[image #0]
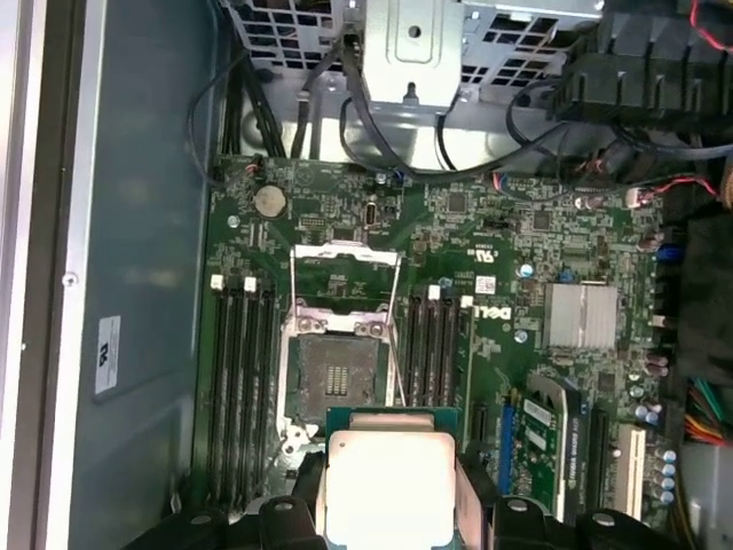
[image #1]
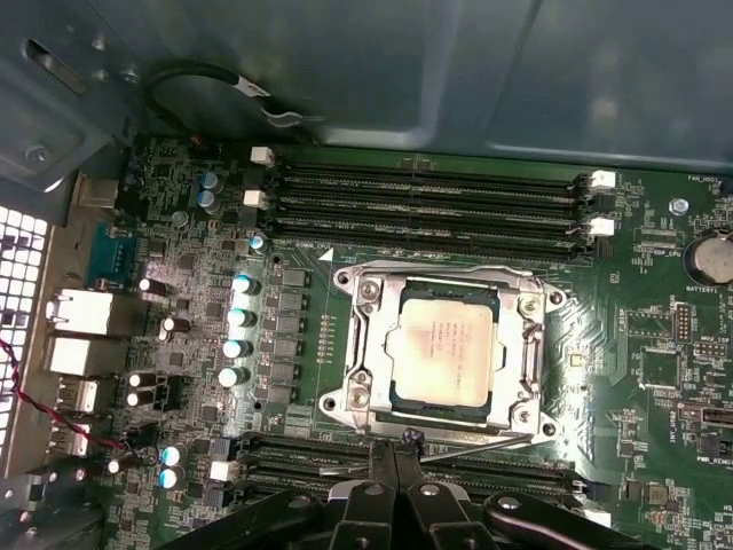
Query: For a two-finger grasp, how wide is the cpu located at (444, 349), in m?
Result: 0.045 m
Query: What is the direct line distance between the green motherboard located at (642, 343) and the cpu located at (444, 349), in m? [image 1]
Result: 0.087 m
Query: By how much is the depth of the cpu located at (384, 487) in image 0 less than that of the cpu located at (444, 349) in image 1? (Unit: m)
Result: 0.045 m
